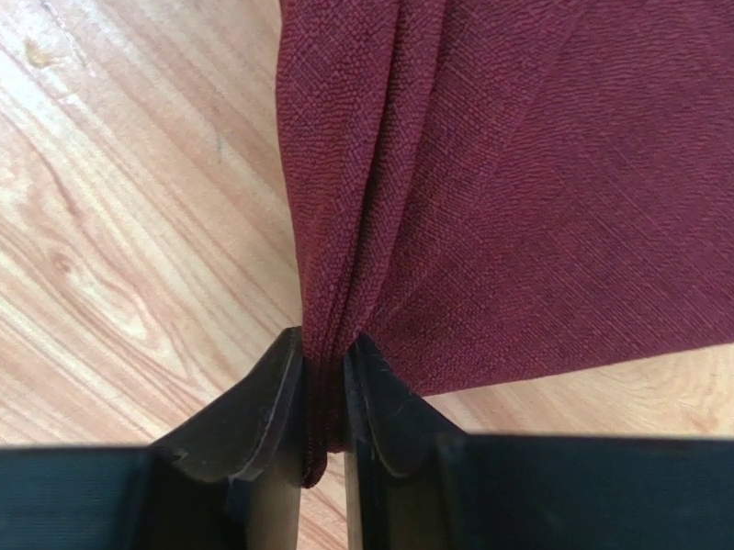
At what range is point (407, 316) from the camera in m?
0.152

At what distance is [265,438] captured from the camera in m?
0.081

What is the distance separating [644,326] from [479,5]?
3.81 inches

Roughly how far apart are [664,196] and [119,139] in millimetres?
136

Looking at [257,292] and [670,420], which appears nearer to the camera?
[257,292]

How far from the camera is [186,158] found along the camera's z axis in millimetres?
136

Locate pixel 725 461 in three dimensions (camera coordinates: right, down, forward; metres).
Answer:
(0.020, 0.011, 0.035)

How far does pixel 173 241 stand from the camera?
143 millimetres

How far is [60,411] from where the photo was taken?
0.501 feet

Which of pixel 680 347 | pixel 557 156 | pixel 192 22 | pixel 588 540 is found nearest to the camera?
pixel 588 540

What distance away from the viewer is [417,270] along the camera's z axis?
147mm

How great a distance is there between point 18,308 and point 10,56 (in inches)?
2.35

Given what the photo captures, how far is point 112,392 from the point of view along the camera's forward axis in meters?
0.154

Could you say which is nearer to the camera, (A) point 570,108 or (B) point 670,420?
(A) point 570,108

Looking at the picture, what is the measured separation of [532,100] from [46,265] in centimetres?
12.3

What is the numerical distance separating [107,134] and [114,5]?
1.09 inches

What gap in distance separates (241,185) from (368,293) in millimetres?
41

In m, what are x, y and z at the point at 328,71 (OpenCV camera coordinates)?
(-0.008, -0.042, 0.122)

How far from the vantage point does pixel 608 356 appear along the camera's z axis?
170 millimetres

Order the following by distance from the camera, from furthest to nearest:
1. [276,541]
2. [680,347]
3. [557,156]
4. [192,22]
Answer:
[680,347]
[557,156]
[192,22]
[276,541]

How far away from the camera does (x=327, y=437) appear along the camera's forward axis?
13.6 cm

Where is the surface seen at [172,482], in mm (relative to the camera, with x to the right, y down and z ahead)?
(-13, 14, 39)

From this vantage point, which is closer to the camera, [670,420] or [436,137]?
[436,137]
